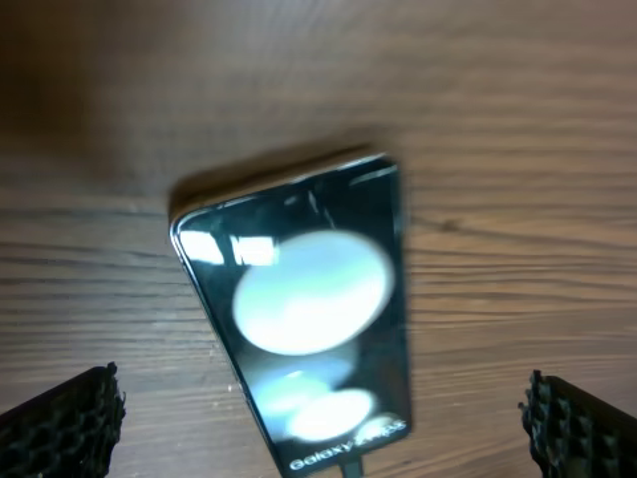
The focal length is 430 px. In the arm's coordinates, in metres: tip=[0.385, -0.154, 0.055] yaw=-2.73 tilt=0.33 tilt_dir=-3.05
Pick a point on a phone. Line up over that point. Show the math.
Phone: pixel (289, 240)
Spot straight below the gripper: (273, 259)
Gap right in the picture ≈ 0.005 m
Gap up in the picture ≈ 0.007 m
Picture right, in the arm's axes = (cos(yaw), sin(yaw)) = (cos(-2.73), sin(-2.73)) = (-0.916, -0.400)
Picture up, in the arm's axes = (-sin(yaw), cos(yaw)) = (0.400, -0.916)
Move = gap right * picture right + gap up * picture up = 0.005 * (-0.916, -0.400) + 0.007 * (0.400, -0.916) = (-0.002, -0.008) m
Goal = tip + move = (0.385, -0.154) + (-0.002, -0.008) = (0.383, -0.162) m
Distance to move = sqrt((-0.002)^2 + (-0.008)^2) = 0.008 m
Already lined up (within 0.02 m)? 0.008 < 0.02, so yes
